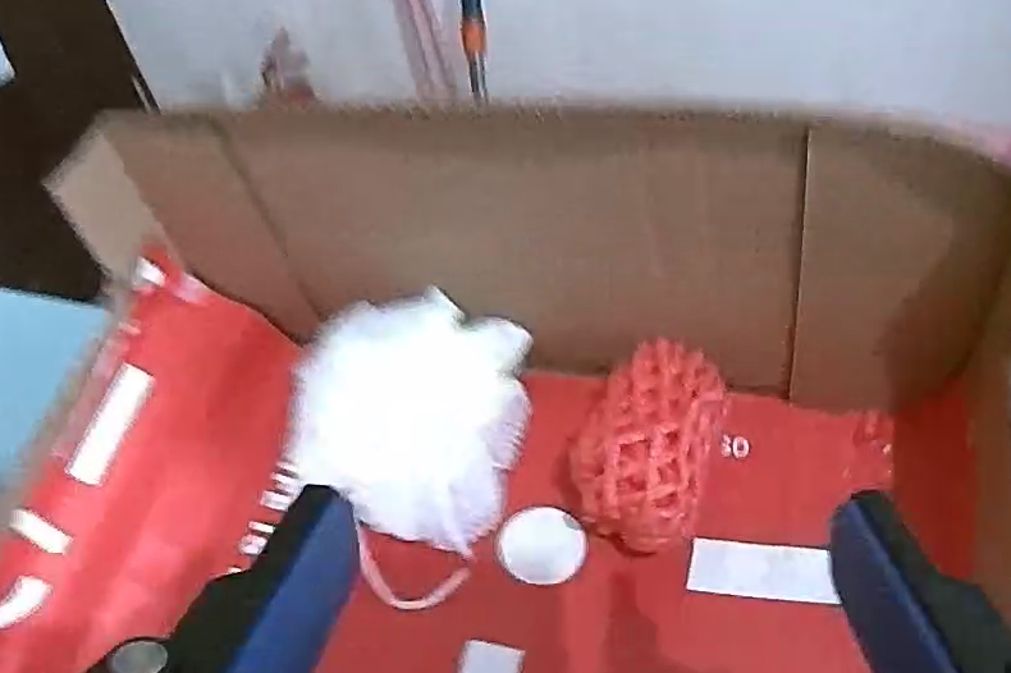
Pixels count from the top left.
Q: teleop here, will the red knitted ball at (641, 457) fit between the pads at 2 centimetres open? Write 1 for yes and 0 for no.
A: 0
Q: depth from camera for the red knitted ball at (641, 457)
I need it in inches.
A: Approximately 9.7 inches
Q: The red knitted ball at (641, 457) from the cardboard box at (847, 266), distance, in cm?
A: Approximately 9.0 centimetres
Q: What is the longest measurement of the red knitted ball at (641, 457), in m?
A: Approximately 0.072 metres
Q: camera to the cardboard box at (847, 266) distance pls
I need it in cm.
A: Approximately 24.6 centimetres
